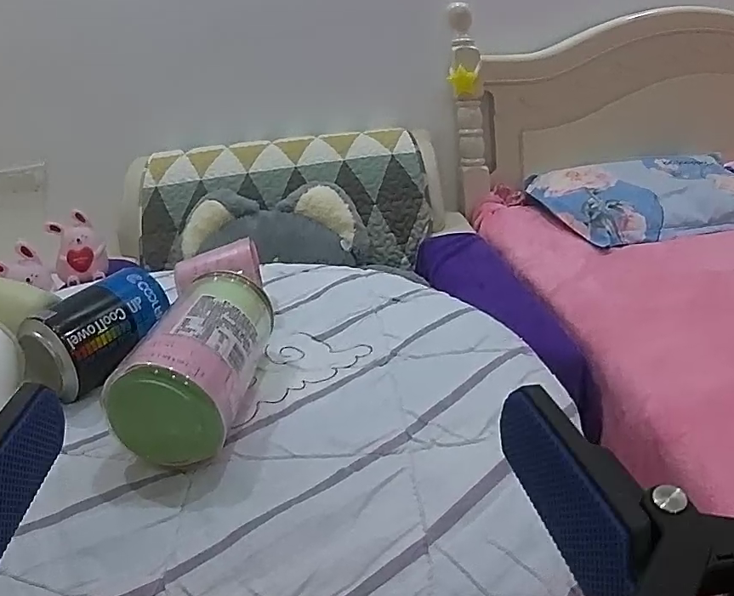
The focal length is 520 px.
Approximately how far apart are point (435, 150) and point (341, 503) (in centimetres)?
118.2

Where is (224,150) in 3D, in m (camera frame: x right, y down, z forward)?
(-0.338, -0.351, 1.190)

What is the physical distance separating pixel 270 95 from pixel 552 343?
0.940m

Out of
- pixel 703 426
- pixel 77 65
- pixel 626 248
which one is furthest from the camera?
pixel 77 65

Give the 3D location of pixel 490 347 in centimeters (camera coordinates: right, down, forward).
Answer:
(8.5, 3.5, 35.4)

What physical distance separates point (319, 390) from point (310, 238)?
72.2cm

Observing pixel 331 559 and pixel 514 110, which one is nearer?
pixel 331 559

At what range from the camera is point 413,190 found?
3.735 feet

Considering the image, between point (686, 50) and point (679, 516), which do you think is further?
point (686, 50)

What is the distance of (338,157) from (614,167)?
2.339ft

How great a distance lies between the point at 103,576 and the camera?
17.8cm

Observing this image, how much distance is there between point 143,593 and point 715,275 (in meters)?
0.934

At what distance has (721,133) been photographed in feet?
4.237

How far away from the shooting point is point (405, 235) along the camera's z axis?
112.6 centimetres

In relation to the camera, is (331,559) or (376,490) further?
(376,490)

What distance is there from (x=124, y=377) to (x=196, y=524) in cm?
7.9

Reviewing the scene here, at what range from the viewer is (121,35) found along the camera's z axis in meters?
1.137

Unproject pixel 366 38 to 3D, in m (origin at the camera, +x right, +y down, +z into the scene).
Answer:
(0.014, -0.634, 1.187)

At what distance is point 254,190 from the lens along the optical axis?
3.682 feet

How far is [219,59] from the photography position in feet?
3.885

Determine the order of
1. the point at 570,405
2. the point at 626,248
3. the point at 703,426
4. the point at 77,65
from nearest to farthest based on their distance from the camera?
the point at 570,405
the point at 703,426
the point at 626,248
the point at 77,65

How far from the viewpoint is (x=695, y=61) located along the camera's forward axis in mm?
1197

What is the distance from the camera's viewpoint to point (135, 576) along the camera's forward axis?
18.1 centimetres
